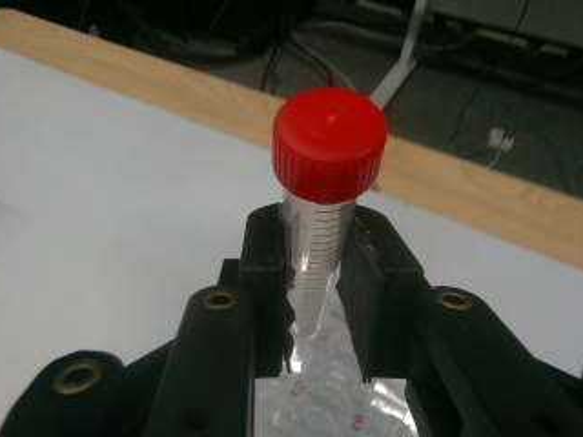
What is the depth value of the red cap at pixel x=330, y=142? Use millimeters.
Answer:
61 mm
What is the depth value of point x=556, y=223? Use millimeters.
Answer:
329 mm
What is the depth value of point x=122, y=343? Use millimeters.
Answer:
225 mm
